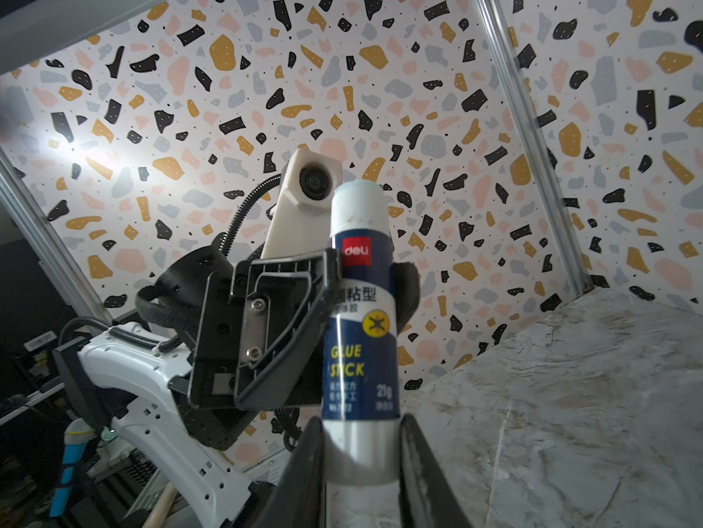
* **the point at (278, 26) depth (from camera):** 643mm
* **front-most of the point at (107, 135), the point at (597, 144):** the point at (597, 144)
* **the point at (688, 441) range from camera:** 345mm
